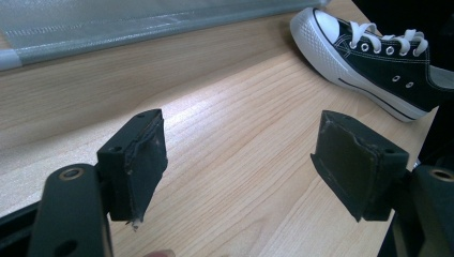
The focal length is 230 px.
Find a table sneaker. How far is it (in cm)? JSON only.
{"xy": [375, 59], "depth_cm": 28.5}
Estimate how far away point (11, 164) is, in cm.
12.9
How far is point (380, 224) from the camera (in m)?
0.24
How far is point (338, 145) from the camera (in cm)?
8.9
